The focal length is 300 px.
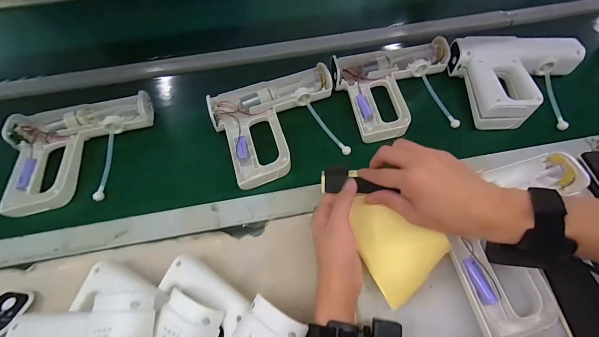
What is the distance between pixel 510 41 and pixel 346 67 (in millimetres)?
290

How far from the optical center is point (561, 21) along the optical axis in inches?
27.16

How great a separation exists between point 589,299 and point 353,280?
274mm

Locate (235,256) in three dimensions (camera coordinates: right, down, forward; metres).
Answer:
(-0.085, 0.115, 0.388)

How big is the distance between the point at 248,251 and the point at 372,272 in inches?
6.37

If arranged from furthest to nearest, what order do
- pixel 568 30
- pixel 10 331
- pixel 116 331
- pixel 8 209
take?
pixel 568 30 > pixel 8 209 > pixel 10 331 > pixel 116 331

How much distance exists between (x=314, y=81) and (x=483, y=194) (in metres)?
0.35

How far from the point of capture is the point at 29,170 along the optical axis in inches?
17.75

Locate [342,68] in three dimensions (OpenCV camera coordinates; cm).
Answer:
(8.0, -18.3, 54.3)

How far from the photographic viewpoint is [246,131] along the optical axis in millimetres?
475

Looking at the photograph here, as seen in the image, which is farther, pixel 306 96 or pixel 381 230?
pixel 306 96

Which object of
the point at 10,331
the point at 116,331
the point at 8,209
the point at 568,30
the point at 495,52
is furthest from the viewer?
the point at 568,30

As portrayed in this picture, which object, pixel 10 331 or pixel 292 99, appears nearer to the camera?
pixel 10 331

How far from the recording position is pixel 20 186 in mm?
436

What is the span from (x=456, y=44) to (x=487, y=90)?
0.11 meters

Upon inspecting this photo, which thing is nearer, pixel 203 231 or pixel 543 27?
pixel 203 231

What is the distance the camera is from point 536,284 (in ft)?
1.10

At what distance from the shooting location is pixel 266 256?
0.40 m

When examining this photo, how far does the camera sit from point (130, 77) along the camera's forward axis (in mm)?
637

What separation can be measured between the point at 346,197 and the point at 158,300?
229 millimetres

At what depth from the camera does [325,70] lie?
0.51 m

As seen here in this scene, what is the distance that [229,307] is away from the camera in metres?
0.32

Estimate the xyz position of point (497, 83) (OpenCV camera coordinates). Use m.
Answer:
(0.319, -0.136, 0.476)
